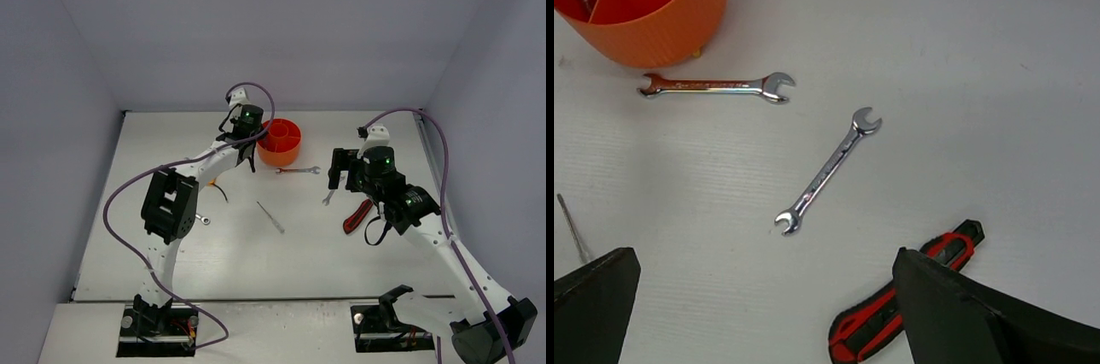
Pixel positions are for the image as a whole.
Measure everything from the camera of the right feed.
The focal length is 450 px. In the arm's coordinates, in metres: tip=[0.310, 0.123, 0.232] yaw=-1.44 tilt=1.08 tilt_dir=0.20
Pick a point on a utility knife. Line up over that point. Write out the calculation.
Utility knife: at (870, 320)
Going straight down, the gripper lands at: (800, 280)
Offset right in the picture ≈ 0.054 m
Offset up in the picture ≈ -0.032 m
Picture right, in the arm's axes = (cos(yaw), sin(yaw)) = (cos(-1.44), sin(-1.44)) = (0.130, -0.991)
Picture up, in the arm's axes = (-sin(yaw), cos(yaw)) = (0.991, 0.130)
Move = offset right × picture right + offset up × picture up = 0.054 × (0.130, -0.991) + (-0.032) × (0.991, 0.130) = (-0.025, -0.058) m
Goal = tip + move = (0.310, 0.123) + (-0.025, -0.058) = (0.285, 0.065) m
Length of the move = √((-0.025)² + (-0.058)²) = 0.063 m
Lined up to begin with (within 0.02 m)? 0.063 ≥ 0.02, so no
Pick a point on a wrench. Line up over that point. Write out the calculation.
Wrench: at (717, 86)
Going straight down, the gripper lands at: (800, 280)
Offset right in the picture ≈ -0.074 m
Offset up in the picture ≈ 0.178 m
Picture right, in the arm's axes = (cos(yaw), sin(yaw)) = (cos(-1.44), sin(-1.44)) = (0.130, -0.991)
Picture up, in the arm's axes = (-sin(yaw), cos(yaw)) = (0.991, 0.130)
Move = offset right × picture right + offset up × picture up = -0.074 × (0.130, -0.991) + 0.178 × (0.991, 0.130) = (0.167, 0.096) m
Goal = tip + move = (0.310, 0.123) + (0.167, 0.096) = (0.477, 0.219) m
Length of the move = √(0.167² + 0.096²) = 0.193 m
Lined up to begin with (within 0.02 m)? 0.193 ≥ 0.02, so no
